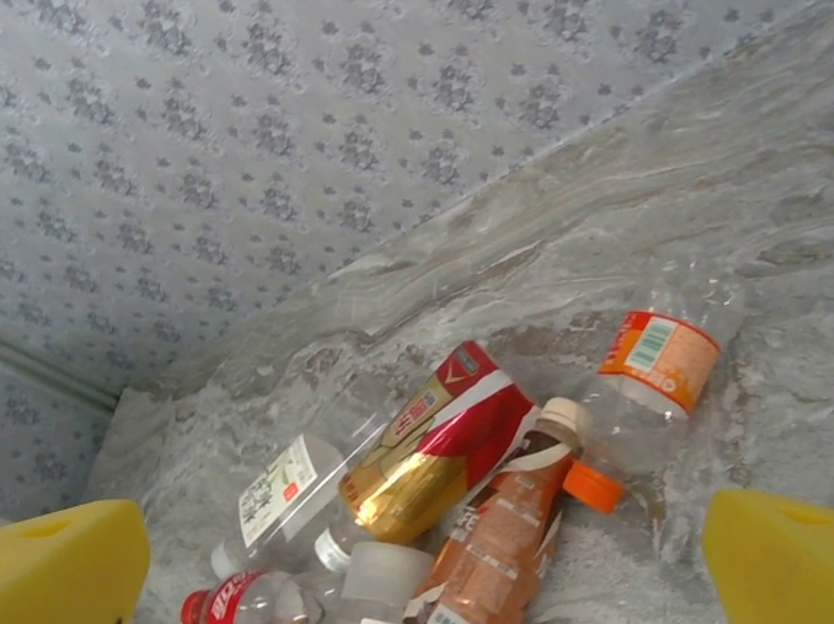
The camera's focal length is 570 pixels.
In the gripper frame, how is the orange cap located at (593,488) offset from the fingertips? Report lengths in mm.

right 95 / down 149 / forward 168

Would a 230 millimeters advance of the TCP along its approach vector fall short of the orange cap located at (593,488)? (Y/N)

N.

